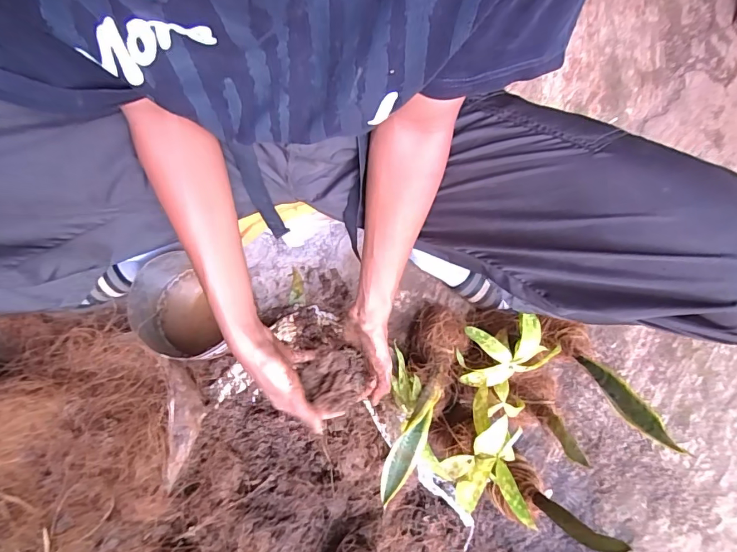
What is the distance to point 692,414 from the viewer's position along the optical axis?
29.74 inches

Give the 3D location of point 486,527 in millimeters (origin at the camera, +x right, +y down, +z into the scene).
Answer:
(190, 407, 710)

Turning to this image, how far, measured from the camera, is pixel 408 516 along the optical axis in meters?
0.68

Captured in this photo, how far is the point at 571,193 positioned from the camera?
377 mm

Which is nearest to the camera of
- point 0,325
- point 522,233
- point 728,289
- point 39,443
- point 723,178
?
point 728,289

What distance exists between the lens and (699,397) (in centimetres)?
75.8

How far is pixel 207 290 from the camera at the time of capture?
1.475 ft

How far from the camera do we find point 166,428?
610mm

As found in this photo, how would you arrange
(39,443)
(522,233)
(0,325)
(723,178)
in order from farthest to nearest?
(0,325)
(39,443)
(522,233)
(723,178)

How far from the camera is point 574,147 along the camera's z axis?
37.9 cm

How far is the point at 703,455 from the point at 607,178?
0.66m

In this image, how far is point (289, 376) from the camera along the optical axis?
0.47 m

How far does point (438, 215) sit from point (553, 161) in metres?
0.13

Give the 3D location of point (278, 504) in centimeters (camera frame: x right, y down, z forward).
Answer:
(-13.3, 33.6, 64.6)

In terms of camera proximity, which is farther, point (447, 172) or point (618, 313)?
point (447, 172)

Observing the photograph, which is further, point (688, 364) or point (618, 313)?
point (688, 364)

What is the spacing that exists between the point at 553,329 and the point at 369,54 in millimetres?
501

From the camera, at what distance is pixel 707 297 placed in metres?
0.31

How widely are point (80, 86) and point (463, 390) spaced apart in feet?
1.97

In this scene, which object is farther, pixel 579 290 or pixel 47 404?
pixel 47 404

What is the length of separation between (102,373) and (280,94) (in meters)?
0.51

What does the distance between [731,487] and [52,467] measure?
1.04 meters

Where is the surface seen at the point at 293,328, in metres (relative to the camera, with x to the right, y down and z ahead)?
(-0.128, 0.089, 0.744)
